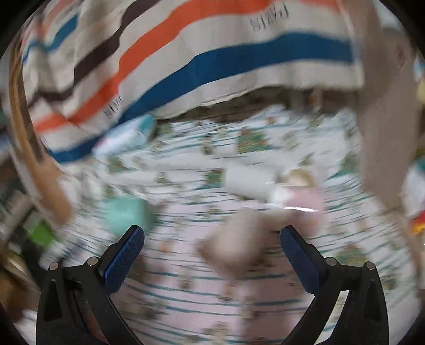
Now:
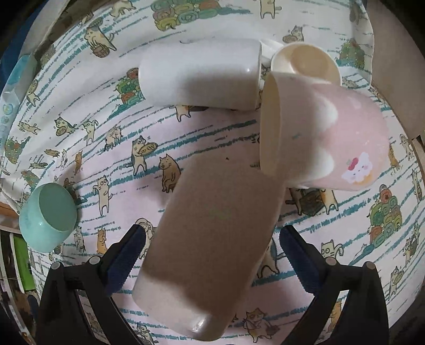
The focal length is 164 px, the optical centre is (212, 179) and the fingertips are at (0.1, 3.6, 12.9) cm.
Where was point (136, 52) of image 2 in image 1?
[222, 160]
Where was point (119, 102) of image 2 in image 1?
[205, 183]
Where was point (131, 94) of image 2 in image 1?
[213, 181]
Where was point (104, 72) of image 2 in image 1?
[203, 163]
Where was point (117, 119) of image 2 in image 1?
[200, 191]
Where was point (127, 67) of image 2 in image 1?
[215, 166]
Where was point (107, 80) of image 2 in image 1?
[202, 168]
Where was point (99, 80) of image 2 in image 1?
[198, 166]
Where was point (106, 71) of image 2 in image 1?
[203, 163]
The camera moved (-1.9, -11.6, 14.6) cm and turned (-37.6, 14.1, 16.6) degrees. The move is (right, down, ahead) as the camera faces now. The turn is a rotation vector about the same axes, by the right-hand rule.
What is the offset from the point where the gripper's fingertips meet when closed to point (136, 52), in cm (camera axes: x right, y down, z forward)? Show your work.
In image 1: (222, 160)
Lens distortion: too large to triangulate
Depth ≈ 13.5 cm
Right of the camera ≈ -9.1 cm
Down from the camera ≈ -15.0 cm
From the fingertips = (right, down, depth) − fingertips = (-9.1, -15.0, 13.5) − (0.1, 3.6, 12.9) = (-9.2, -18.6, 0.6) cm
Is that point where the fingertips would close? no
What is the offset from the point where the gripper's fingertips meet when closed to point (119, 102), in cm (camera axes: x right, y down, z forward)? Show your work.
In image 1: (205, 183)
Lens distortion: too large to triangulate
Depth ≈ 20.3 cm
Right of the camera ≈ -14.3 cm
Down from the camera ≈ -11.8 cm
From the fingertips = (right, down, depth) − fingertips = (-14.3, -11.8, 20.3) − (0.1, 3.6, 12.9) = (-14.4, -15.4, 7.4) cm
Is that point where the fingertips would close? no
